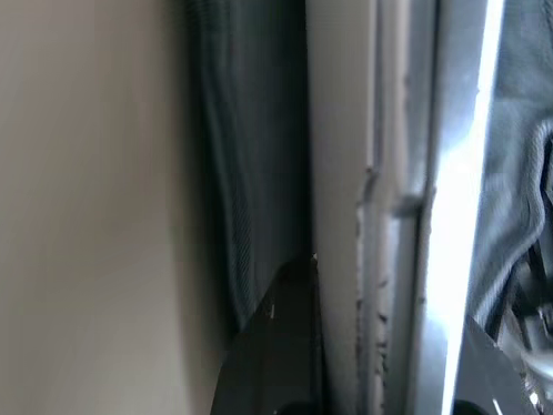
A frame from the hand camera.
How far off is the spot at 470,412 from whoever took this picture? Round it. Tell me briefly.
2 inches from the camera.
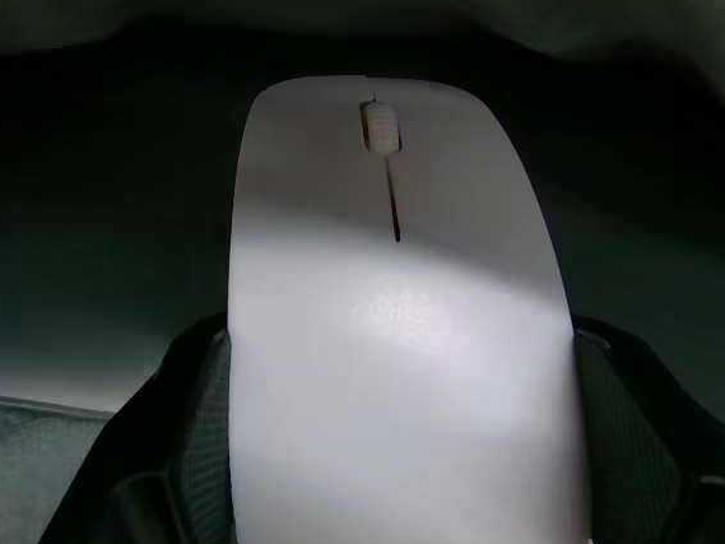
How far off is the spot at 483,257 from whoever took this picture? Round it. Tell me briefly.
3 inches from the camera.
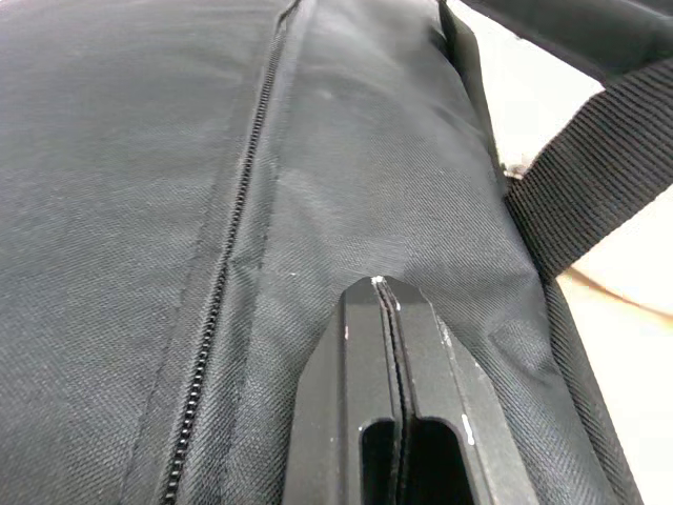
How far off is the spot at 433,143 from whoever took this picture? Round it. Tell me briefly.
5 inches from the camera.
